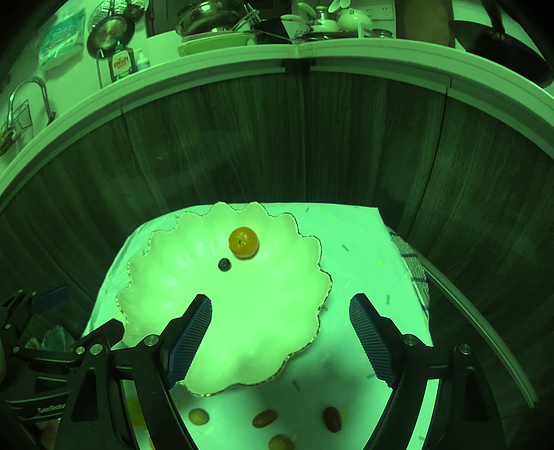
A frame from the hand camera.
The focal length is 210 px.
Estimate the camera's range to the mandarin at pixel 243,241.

12.4 inches

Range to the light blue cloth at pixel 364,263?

12.5 inches

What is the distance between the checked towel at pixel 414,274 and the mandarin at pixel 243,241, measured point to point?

10.9 inches

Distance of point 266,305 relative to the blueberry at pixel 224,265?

3.6 inches

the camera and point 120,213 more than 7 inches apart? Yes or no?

yes

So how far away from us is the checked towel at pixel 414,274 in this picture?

11.5 inches

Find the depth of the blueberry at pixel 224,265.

12.5 inches

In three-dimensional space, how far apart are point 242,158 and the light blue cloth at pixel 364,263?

15.7 inches

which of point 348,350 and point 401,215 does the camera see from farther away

point 401,215

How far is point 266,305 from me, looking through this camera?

11.1 inches

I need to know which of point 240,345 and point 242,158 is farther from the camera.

point 242,158

